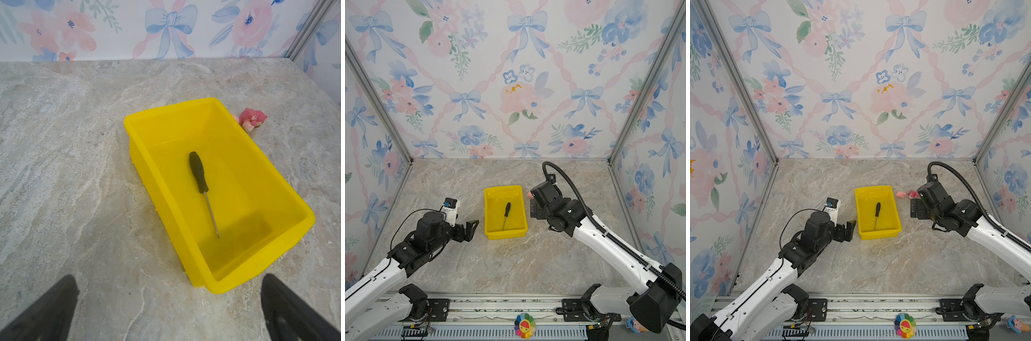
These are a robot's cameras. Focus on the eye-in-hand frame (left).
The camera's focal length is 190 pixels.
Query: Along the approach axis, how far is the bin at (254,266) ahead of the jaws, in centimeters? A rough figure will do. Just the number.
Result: 8
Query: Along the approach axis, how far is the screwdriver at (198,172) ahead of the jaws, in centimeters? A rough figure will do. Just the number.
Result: 23
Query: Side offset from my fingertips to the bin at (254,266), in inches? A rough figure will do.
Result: right by 4
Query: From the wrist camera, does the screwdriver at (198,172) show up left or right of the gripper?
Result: right
